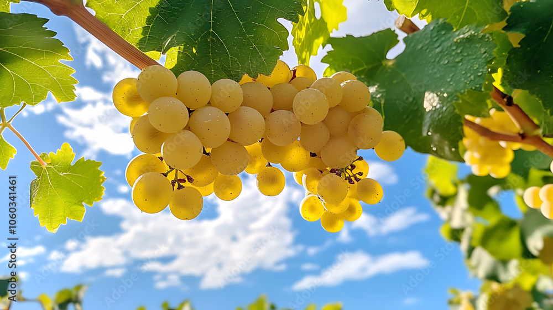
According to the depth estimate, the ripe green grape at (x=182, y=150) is 16.4 cm from the camera.
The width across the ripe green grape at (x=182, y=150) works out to 1.7 cm.
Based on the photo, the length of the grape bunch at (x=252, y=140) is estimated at 12.7 cm.
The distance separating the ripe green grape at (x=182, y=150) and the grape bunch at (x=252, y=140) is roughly 3.1 cm.
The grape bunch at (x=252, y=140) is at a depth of 17.9 cm.
